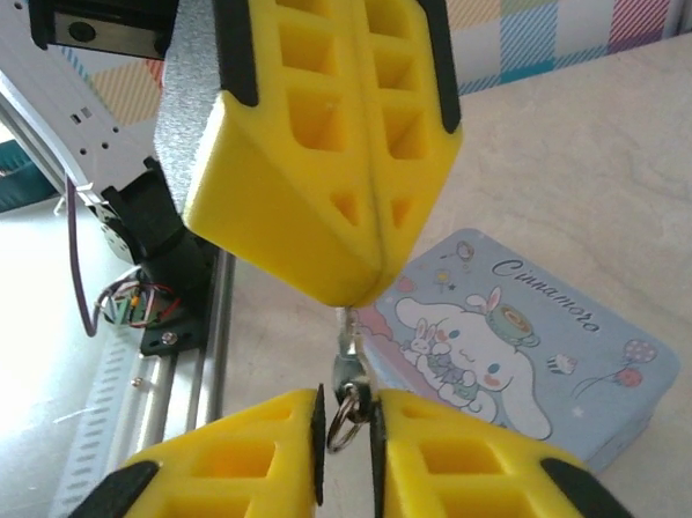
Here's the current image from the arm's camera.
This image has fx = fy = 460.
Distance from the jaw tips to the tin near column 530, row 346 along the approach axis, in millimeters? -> 158 millimeters along the approach axis.
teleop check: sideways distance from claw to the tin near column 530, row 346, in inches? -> It's 4.6 inches to the right.
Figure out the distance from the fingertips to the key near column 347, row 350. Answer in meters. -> My estimate: 0.016 meters.
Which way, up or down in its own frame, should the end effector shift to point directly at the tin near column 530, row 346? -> Move down.
